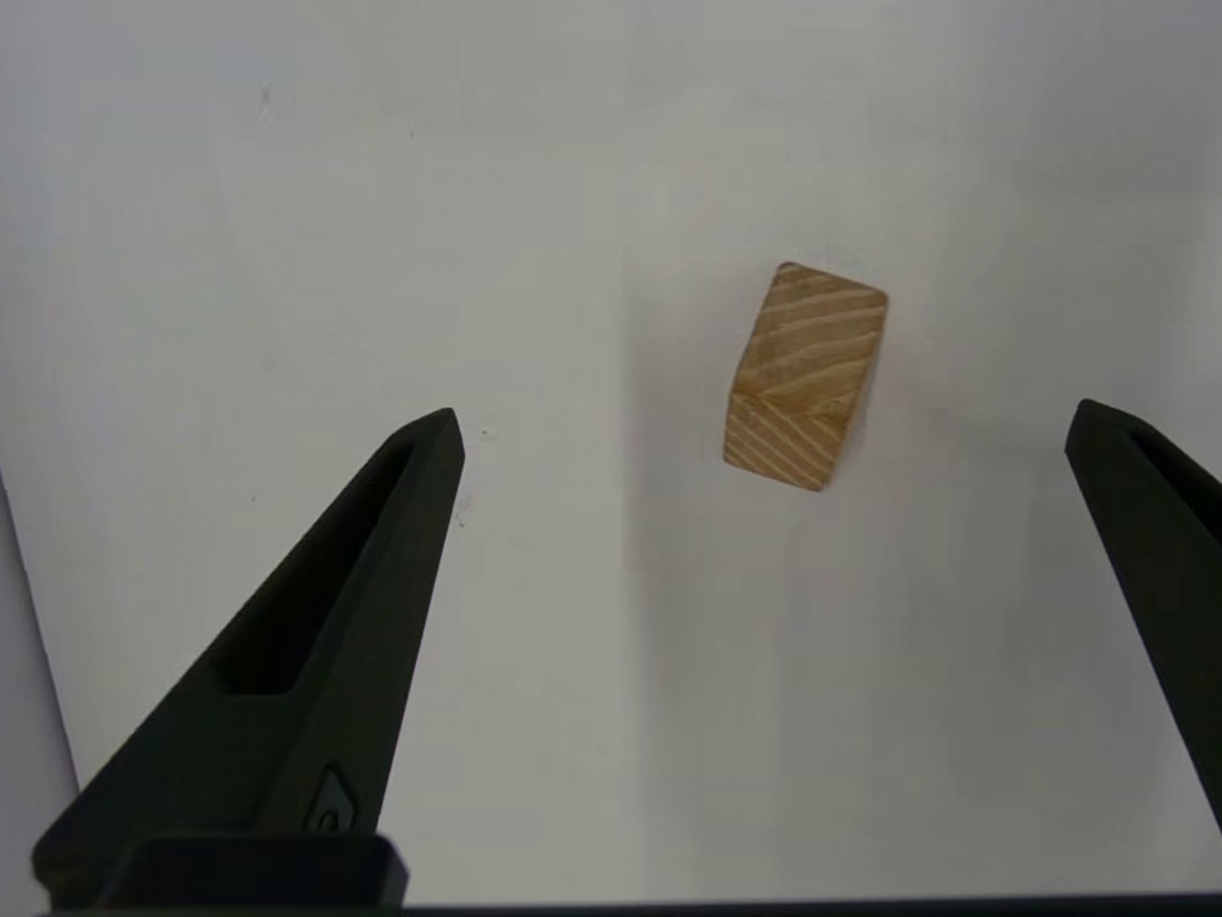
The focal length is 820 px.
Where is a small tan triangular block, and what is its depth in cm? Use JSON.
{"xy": [820, 326], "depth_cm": 17.1}
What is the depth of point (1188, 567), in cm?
9.3
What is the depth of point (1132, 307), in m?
0.17
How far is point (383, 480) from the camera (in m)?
0.10
